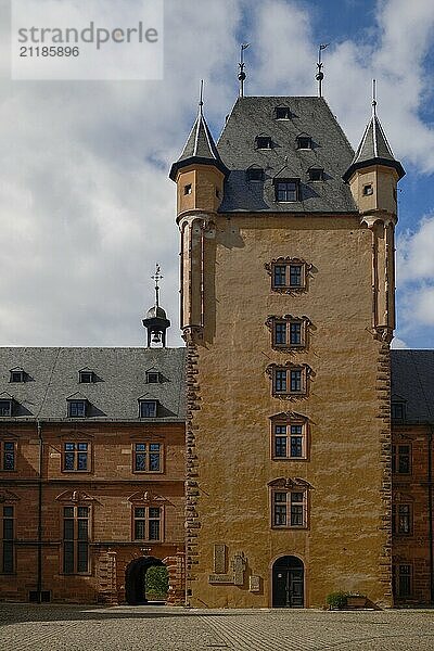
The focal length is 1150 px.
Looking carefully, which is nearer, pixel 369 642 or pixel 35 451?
pixel 369 642

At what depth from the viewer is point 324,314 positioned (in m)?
52.0

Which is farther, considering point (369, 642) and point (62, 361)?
point (62, 361)

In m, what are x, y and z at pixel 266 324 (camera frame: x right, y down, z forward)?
(2.24, -0.02, 52.00)

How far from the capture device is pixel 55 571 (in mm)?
54875

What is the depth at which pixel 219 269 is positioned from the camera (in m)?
52.5

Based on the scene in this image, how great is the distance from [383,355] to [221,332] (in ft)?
24.1

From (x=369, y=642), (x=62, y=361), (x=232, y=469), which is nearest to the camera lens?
(x=369, y=642)

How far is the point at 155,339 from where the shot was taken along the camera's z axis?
212 feet

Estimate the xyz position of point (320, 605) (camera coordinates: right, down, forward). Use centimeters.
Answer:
(449, 1216, 4962)

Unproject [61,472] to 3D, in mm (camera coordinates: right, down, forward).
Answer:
(-7606, 7182, 55938)

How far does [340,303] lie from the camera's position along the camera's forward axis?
52.1 meters

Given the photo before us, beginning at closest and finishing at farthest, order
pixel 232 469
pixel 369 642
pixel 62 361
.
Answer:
pixel 369 642 → pixel 232 469 → pixel 62 361

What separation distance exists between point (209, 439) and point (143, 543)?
730 cm

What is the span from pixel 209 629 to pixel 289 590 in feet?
44.6

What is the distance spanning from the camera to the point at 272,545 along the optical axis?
5019 centimetres

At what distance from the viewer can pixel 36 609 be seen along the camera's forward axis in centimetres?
4888

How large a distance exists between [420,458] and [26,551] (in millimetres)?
19670

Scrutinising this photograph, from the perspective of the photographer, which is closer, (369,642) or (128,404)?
(369,642)

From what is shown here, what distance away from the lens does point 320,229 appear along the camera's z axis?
2080 inches

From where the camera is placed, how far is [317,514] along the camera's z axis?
50344 millimetres

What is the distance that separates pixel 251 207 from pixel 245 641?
25848mm

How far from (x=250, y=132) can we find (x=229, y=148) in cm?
151
